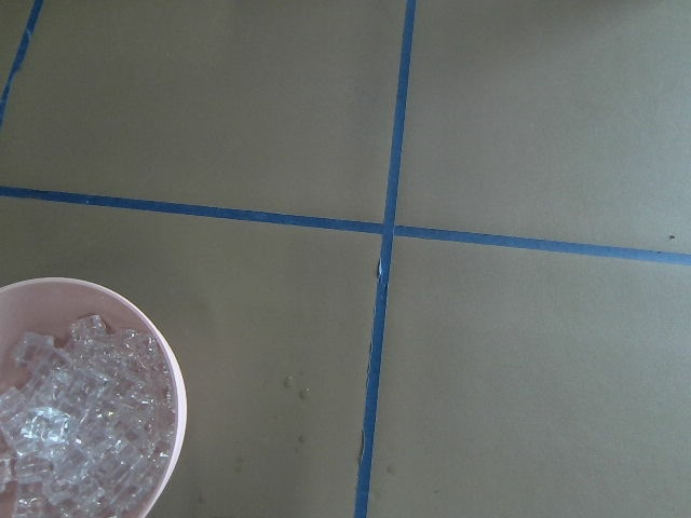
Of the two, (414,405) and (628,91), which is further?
(628,91)

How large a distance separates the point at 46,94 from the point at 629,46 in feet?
1.981

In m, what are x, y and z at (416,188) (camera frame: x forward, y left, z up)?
(0.479, -0.067, 0.066)

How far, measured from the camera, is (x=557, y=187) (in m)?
0.478

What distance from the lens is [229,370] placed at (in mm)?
437

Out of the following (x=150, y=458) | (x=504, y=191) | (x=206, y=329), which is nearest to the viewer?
(x=150, y=458)

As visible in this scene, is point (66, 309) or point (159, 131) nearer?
point (66, 309)

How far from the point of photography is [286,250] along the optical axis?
1.524 ft

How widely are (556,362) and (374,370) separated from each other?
0.523 ft

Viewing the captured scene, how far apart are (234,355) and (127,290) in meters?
0.117

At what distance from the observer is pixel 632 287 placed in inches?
17.79

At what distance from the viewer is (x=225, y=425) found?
1.395ft

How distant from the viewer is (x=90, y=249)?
1.534 ft

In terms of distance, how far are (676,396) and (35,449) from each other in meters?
0.517

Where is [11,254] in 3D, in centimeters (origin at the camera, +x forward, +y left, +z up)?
(46.7, 31.5, 0.3)

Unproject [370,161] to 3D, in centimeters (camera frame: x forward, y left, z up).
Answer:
(48.7, -2.3, 9.4)

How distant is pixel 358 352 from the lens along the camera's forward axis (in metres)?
0.440

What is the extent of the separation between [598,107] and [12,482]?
613 millimetres

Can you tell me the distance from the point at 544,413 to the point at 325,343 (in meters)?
0.196

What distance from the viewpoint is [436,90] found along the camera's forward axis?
50.6 centimetres

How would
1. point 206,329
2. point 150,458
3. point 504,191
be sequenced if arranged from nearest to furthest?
1. point 150,458
2. point 206,329
3. point 504,191

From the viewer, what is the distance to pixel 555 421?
423 mm

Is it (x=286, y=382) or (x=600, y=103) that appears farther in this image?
(x=600, y=103)
